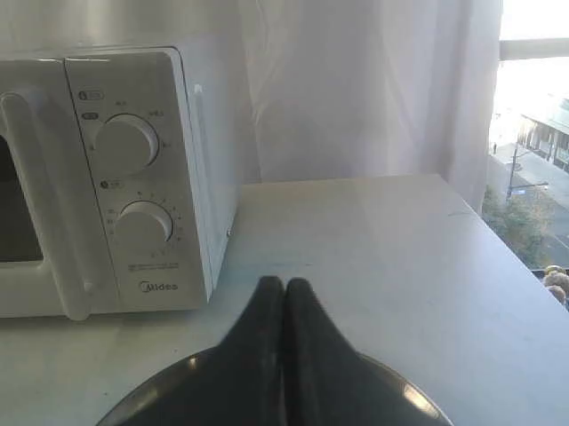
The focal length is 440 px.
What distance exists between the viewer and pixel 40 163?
0.344 m

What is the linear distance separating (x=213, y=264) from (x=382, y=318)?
18.6 centimetres

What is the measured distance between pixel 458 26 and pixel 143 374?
761mm

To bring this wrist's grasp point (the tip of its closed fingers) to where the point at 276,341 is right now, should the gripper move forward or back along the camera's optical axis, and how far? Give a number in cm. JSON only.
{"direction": "back", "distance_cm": 3.3}

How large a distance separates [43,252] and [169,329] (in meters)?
0.138

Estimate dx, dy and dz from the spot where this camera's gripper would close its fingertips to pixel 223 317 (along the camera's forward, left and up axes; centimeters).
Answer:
(33.3, 6.1, -9.5)

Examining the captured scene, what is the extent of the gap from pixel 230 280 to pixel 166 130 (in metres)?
0.226

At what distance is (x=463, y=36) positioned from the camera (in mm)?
804

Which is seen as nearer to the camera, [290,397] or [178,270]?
[290,397]

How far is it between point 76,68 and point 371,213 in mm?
466

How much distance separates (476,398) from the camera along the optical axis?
1.123 feet

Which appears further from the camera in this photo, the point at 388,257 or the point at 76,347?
the point at 388,257

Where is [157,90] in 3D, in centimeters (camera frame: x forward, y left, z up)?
(34.3, 9.8, 8.2)

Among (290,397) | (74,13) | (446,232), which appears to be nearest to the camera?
(290,397)

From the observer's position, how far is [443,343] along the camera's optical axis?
15.82 inches

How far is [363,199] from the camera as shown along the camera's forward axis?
2.397 feet

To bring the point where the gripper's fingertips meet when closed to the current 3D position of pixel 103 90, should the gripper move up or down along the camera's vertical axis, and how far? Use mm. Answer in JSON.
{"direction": "up", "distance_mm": 113}

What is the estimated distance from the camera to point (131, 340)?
0.428 m

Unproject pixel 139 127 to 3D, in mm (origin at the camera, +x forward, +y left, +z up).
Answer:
(342, 112, 52)

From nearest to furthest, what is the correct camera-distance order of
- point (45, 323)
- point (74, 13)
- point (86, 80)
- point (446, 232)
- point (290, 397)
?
point (290, 397) → point (86, 80) → point (45, 323) → point (446, 232) → point (74, 13)

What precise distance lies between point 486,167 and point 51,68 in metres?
0.811

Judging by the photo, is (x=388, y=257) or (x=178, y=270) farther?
(x=388, y=257)

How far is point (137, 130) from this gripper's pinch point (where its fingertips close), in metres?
0.261

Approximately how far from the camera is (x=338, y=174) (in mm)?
916

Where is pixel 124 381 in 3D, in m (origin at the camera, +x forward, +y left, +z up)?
(0.379, 0.136, -0.160)

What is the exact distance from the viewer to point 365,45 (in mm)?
812

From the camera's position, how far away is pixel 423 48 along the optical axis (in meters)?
0.813
